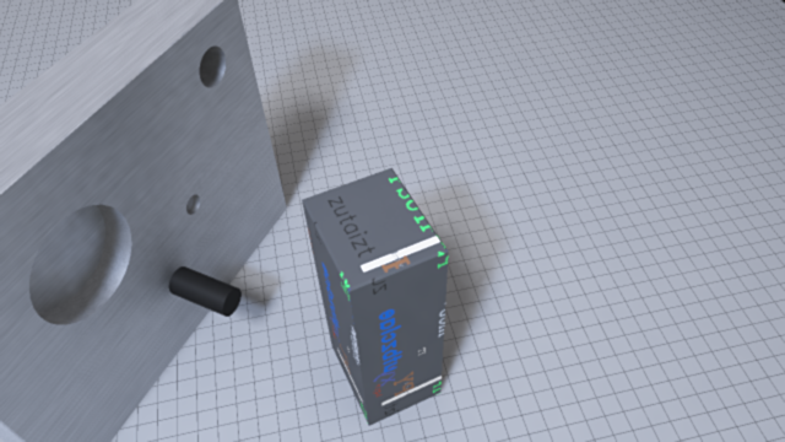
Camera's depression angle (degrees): 50
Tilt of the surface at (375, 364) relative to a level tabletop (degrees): 90
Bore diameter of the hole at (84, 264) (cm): 5
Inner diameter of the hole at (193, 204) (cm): 1
